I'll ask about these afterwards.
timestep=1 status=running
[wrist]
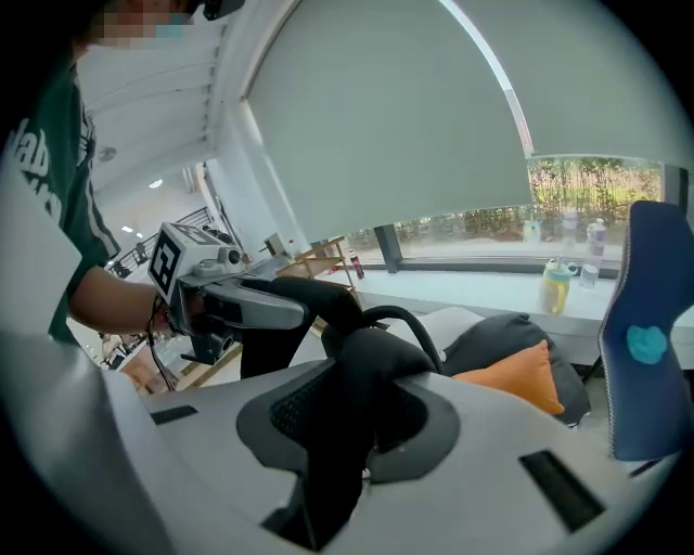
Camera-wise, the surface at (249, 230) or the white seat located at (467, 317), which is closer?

the white seat located at (467, 317)

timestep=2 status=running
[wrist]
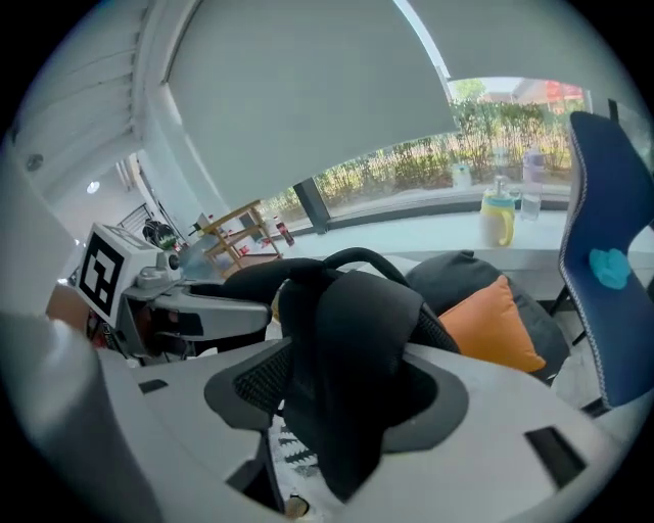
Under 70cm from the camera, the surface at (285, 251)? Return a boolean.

false

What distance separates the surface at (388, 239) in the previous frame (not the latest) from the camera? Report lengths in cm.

121.0cm

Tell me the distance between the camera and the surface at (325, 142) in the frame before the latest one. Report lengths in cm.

98.1cm

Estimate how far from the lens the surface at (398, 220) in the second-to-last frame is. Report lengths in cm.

96.2cm

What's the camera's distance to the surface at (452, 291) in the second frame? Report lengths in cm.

34.9cm

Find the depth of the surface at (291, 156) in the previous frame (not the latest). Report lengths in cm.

127.4cm

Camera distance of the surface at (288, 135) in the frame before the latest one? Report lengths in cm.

113.5cm

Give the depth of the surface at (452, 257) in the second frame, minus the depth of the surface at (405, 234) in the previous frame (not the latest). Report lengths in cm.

-82.1cm

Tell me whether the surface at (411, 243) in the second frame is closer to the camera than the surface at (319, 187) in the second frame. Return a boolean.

true

